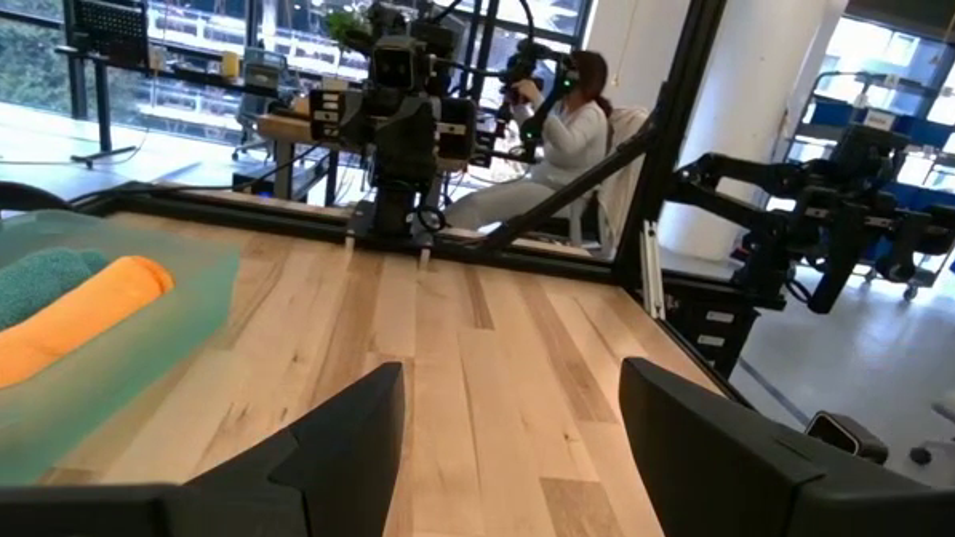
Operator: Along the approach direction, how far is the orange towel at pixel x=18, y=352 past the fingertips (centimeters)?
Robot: about 17.5 centimeters
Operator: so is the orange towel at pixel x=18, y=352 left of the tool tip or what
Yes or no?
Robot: yes
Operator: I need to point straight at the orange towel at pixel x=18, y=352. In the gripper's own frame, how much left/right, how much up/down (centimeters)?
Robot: 27.3 centimeters left, 8.1 centimeters down
